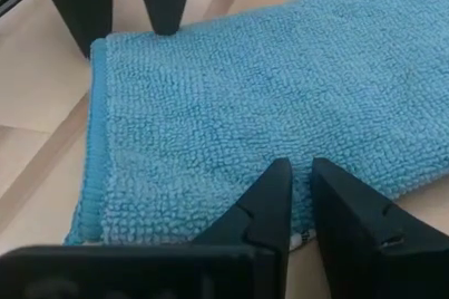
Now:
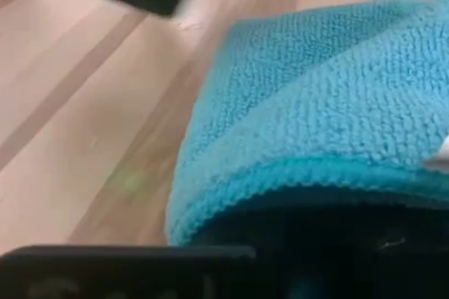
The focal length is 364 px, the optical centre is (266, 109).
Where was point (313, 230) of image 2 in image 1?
moved
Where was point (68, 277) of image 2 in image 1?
on the gripper
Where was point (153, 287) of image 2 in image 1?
on the gripper
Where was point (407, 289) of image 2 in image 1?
on the gripper
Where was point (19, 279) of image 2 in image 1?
on the gripper
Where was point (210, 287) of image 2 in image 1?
on the gripper
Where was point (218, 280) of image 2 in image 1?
on the gripper
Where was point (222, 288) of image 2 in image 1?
on the gripper
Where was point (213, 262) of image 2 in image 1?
on the gripper
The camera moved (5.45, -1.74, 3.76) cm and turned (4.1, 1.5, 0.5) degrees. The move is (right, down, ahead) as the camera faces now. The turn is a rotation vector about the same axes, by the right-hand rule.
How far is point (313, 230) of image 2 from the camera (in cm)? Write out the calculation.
In image 1: it moved, so can't triangulate
Depth ≈ 8.0 cm
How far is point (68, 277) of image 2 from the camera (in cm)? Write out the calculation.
In image 1: it moves with the camera, so can't triangulate
Depth ≈ 3.6 cm
